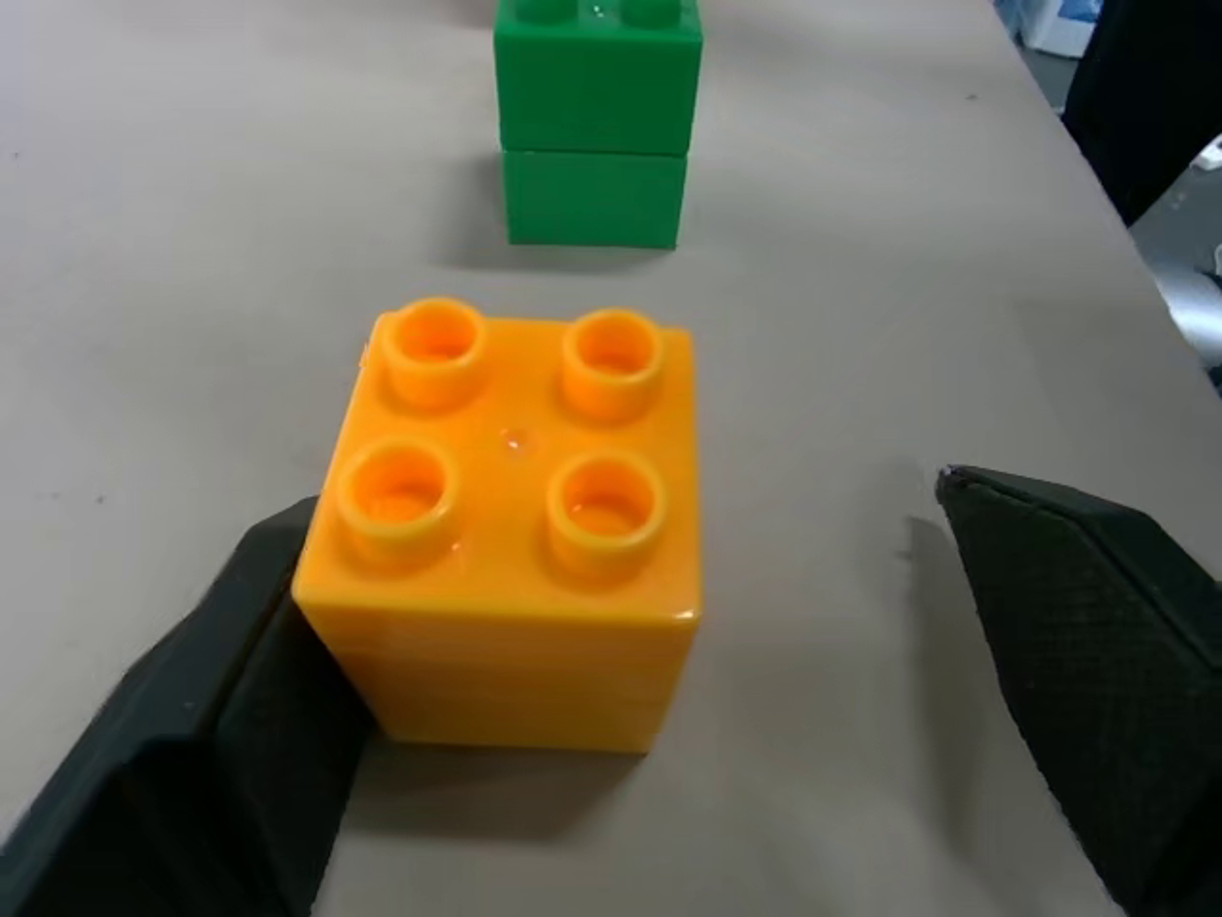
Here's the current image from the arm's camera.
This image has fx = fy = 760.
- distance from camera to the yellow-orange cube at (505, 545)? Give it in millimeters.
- 63 mm
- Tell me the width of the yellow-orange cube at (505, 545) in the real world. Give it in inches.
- 1.3 in
